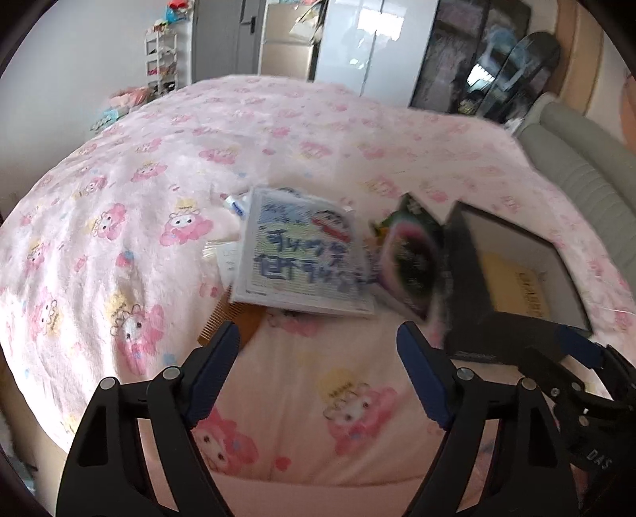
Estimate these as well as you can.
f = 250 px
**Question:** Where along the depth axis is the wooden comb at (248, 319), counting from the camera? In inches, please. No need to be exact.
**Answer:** 10 inches or so.

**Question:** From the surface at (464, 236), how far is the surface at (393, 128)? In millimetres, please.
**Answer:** 659 millimetres

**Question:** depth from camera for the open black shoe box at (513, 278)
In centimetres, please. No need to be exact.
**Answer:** Depth: 37 centimetres.

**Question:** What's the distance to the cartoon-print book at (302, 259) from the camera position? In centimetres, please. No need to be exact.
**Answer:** Estimated at 29 centimetres.

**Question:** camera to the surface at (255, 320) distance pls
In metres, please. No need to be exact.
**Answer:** It's 0.26 metres away.

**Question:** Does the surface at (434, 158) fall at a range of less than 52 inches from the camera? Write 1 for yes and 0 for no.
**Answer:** 1

